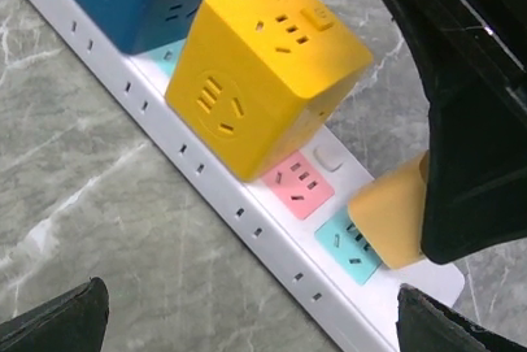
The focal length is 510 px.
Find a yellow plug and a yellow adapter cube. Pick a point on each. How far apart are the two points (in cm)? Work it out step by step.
Yellow plug: pixel (386, 212), depth ≈ 22.7 cm
Yellow adapter cube: pixel (268, 64), depth ≈ 19.1 cm
Difference in the image plane ≈ 7.5 cm
Depth difference = 22.7 - 19.1 = 3.6 cm
Total distance = sqrt(difference in the image plane^2 + depth difference^2) = sqrt(7.5^2 + 3.6^2) = 8.3 cm
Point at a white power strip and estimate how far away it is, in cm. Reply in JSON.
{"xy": [357, 313], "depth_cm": 23.4}
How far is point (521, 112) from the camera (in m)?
0.150
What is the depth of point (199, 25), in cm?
19.9
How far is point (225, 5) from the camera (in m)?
0.196
